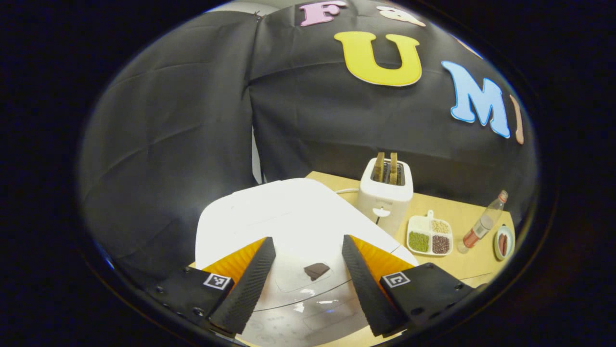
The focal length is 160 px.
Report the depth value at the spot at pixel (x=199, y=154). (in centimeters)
57.7 centimeters
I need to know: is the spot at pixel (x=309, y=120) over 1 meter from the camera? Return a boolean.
false
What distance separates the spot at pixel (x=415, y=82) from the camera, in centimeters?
34.6 centimeters
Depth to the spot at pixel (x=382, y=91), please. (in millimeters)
436 millimeters
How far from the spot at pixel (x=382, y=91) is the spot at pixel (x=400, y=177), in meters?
0.358 meters
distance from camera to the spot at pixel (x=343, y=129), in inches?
23.4 inches
